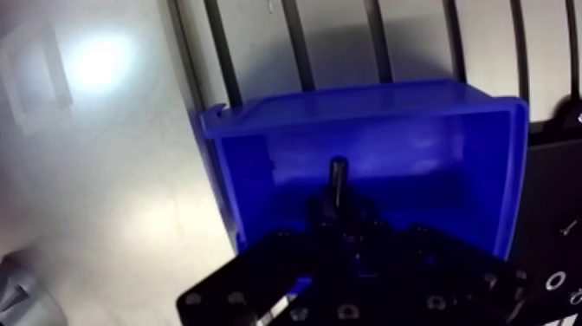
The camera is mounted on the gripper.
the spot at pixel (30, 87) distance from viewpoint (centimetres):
23.5
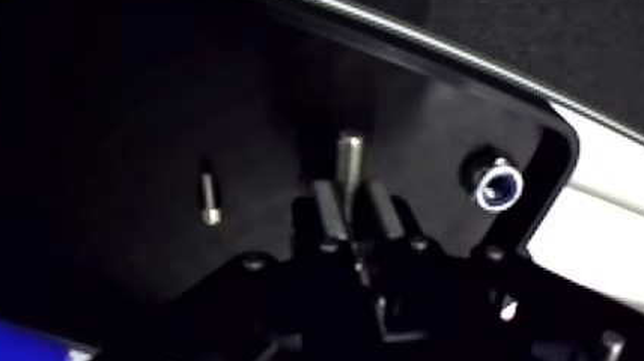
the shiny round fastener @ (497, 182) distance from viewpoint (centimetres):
20.1
